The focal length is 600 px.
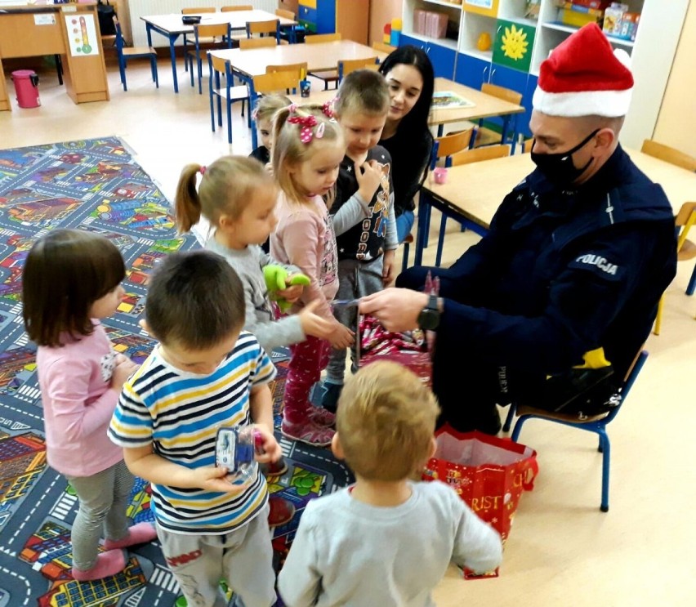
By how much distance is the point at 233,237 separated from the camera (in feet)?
5.49

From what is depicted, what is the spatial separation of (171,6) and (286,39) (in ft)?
6.23

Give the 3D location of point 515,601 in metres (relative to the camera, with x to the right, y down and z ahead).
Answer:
(0.54, 0.95, 1.93)

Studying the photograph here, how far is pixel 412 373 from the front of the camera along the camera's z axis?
3.58 ft

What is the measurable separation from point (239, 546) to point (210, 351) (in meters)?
0.60

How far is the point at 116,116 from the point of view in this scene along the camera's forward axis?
655cm

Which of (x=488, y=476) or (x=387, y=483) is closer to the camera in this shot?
(x=387, y=483)

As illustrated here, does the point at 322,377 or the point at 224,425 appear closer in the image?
the point at 224,425

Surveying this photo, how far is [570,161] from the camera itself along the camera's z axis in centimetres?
178

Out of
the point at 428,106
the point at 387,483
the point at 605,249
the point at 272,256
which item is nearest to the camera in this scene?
the point at 387,483

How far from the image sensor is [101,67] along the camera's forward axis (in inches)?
272

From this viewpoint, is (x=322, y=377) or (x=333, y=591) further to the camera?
(x=322, y=377)

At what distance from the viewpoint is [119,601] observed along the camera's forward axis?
1857mm

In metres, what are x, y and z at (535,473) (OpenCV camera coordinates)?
(0.64, 0.58, 2.05)

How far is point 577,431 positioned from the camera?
263 cm

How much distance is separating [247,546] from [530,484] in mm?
1145

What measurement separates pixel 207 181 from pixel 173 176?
3691 millimetres

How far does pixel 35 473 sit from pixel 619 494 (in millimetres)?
2253

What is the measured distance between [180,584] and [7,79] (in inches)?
323

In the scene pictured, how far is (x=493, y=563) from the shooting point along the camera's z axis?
3.76ft

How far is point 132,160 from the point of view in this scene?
535cm

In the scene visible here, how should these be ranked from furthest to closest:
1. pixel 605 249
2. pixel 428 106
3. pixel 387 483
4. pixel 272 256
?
pixel 428 106 > pixel 272 256 > pixel 605 249 > pixel 387 483

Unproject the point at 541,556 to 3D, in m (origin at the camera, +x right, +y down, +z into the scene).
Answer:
(0.67, 0.87, 2.08)
